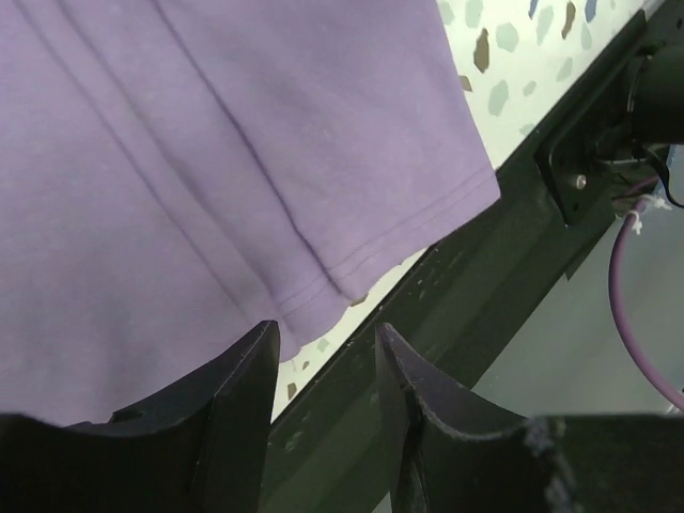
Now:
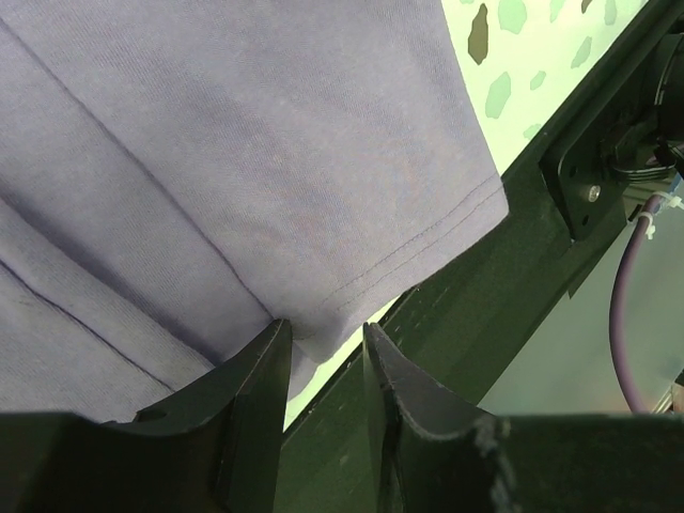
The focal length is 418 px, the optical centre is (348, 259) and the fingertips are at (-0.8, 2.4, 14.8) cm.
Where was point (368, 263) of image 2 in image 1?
[389, 224]
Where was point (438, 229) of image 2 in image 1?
[443, 203]
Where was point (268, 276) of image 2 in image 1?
[314, 223]
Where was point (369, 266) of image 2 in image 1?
[390, 227]
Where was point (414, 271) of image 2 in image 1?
[424, 235]
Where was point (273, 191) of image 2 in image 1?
[322, 158]
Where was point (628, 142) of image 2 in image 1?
[607, 140]
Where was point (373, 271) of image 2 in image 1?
[393, 232]
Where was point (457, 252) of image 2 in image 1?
[459, 223]
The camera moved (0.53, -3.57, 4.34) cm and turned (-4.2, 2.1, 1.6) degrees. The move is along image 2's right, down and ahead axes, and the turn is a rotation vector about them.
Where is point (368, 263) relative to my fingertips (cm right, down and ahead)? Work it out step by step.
Same point in image 1: (389, 224)
Lens distortion: small
Corrected for the turn = (389, 224) rotated by (4.2, -2.1, -1.6) degrees = (372, 192)
Parallax in y = 192 - 263 = -71 px
Pixels from centre = 192 - 259 = -67 px
Depth = (focal length × move down - pixels from centre × move ahead) / parallax = (418 × (-3.57) - (-67) × 4.34) / (-71) = (-1492.26 - (-290.78)) / (-71) = -1201.48 / (-71) = 16.9 cm
Right of the camera = (x - centre x) × depth / focal length = (368 - 348) × 16.9 / 418 = 0.8 cm
Down from the camera = (y - centre y) × depth / focal length = (263 - 259) × 16.9 / 418 = 0.2 cm
From the fingertips = (right, down, depth) - fingertips = (0.8, 0.2, 16.9) - (-0.8, 2.4, 14.8) = (1.6, -2.2, 2.1) cm
If I closed now, would that point be between the fingertips? no
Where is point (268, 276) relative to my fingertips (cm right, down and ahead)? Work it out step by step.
Same point in image 1: (314, 223)
Lens distortion: small
Corrected for the turn = (314, 223) rotated by (4.2, -2.1, -1.6) degrees = (297, 193)
Parallax in y = 193 - 276 = -83 px
Pixels from centre = 193 - 259 = -66 px
Depth = (focal length × move down - pixels from centre × move ahead) / parallax = (418 × (-3.57) - (-66) × 4.34) / (-83) = (-1492.26 - (-286.44)) / (-83) = -1205.82 / (-83) = 14.5 cm
Right of the camera = (x - centre x) × depth / focal length = (268 - 348) × 14.5 / 418 = -2.8 cm
Down from the camera = (y - centre y) × depth / focal length = (276 - 259) × 14.5 / 418 = 0.6 cm
From the fingertips = (right, down, depth) - fingertips = (-2.8, 0.6, 14.5) - (-0.8, 2.4, 14.8) = (-2.0, -1.8, -0.3) cm
If I closed now, would that point be between the fingertips? maybe
